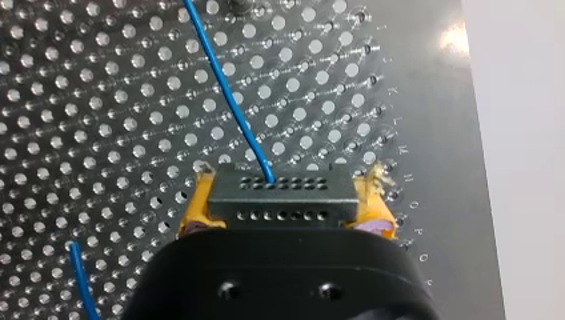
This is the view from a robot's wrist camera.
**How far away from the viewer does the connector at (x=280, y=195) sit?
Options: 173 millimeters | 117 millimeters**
117 millimeters

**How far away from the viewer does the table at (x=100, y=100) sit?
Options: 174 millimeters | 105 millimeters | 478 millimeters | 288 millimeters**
288 millimeters

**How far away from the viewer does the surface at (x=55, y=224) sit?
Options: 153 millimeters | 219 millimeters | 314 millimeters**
314 millimeters

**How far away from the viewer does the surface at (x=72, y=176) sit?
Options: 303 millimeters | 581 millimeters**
303 millimeters

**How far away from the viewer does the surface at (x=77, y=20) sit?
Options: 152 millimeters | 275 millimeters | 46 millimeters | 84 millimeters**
275 millimeters

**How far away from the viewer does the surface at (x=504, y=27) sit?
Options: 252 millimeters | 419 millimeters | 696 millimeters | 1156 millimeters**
252 millimeters

